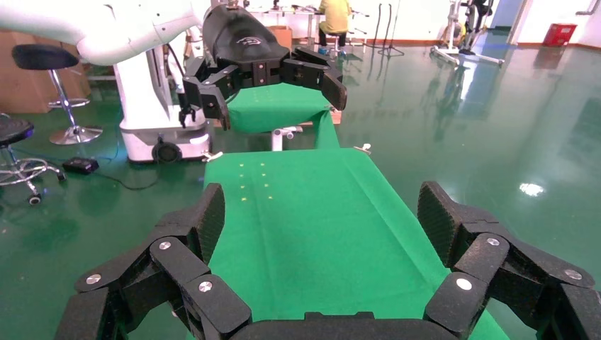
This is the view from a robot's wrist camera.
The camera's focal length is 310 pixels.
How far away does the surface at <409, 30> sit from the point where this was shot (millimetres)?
The surface at <409, 30> sits about 4884 millimetres away.
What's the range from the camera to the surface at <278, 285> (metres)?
0.626 metres, roughly.
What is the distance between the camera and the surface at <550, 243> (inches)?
It's 61.7 inches away.
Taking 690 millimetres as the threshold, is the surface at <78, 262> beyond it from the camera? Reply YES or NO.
YES.
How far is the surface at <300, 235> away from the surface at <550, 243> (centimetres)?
My estimate is 153.0 centimetres.
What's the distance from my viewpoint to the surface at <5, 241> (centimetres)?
153.2 centimetres, roughly.
